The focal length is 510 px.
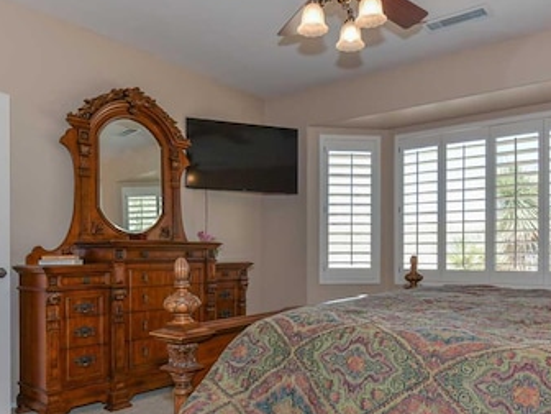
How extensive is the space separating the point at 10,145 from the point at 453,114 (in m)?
3.70

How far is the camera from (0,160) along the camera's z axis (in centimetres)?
333

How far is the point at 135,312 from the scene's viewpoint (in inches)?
141

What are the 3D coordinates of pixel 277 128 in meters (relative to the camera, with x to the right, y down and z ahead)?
(0.03, -0.77, 5.22)

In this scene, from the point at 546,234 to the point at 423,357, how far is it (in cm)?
360

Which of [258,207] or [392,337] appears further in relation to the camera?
[258,207]

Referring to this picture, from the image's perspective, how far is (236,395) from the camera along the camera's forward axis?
4.69 feet

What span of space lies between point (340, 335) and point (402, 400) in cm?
24

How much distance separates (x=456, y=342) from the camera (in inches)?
48.0

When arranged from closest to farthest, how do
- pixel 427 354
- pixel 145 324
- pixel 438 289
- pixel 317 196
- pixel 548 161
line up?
pixel 427 354, pixel 438 289, pixel 145 324, pixel 548 161, pixel 317 196

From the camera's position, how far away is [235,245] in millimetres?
5278

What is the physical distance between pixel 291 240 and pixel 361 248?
2.50 feet

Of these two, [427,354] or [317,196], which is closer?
[427,354]

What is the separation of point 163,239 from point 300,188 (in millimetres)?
1654

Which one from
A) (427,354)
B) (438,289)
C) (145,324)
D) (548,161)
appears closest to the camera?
(427,354)

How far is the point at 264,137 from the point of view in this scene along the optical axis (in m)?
5.13

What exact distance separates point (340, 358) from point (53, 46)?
349 centimetres

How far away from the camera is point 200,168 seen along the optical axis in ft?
15.5

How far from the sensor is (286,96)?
555 cm

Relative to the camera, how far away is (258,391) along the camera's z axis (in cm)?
141

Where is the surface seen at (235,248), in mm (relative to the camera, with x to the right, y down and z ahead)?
(-417, 450, 5275)

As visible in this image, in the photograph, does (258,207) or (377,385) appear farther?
(258,207)

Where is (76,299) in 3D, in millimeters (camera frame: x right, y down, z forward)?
(-1311, 618, 3300)
